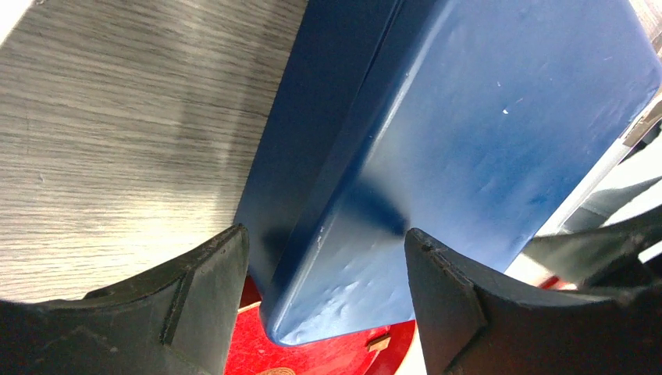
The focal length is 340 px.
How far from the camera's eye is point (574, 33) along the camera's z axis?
0.124 meters

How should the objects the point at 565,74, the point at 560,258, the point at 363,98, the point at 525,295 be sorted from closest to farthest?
the point at 525,295 < the point at 363,98 < the point at 565,74 < the point at 560,258

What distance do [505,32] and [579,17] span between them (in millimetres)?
38

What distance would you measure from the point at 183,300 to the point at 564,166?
0.642 ft

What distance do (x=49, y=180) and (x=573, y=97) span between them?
0.216 metres

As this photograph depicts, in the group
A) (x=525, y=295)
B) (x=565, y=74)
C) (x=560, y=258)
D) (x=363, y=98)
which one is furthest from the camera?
(x=560, y=258)

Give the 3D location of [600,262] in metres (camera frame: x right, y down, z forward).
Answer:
(0.222, 0.060, 0.274)

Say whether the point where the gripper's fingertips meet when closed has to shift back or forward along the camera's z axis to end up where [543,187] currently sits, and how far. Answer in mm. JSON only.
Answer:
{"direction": "forward", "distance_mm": 33}

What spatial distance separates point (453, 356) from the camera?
0.290 feet

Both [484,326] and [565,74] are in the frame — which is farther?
[565,74]

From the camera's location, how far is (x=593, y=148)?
0.187 m

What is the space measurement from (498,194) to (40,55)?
0.614 feet

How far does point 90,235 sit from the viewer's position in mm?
142

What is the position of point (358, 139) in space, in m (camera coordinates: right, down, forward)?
(0.009, -0.016, 0.109)

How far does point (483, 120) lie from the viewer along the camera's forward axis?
0.126m

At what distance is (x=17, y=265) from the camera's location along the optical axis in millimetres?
134

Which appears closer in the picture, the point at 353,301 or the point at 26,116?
the point at 26,116

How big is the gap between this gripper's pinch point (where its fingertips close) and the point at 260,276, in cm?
3.6

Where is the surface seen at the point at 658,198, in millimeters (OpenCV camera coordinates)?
(407, 11, 415)

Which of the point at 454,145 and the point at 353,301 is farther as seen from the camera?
the point at 353,301

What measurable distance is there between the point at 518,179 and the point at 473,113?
0.208 ft

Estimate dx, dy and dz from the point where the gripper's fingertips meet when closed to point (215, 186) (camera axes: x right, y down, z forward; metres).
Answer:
(-0.052, -0.019, 0.011)

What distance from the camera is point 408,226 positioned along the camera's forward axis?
141 millimetres

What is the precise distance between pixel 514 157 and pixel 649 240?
7.94 inches

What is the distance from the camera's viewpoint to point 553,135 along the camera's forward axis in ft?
0.518

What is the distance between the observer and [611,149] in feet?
1.154

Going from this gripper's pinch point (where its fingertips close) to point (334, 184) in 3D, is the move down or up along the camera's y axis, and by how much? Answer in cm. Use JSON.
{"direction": "up", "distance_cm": 2.0}
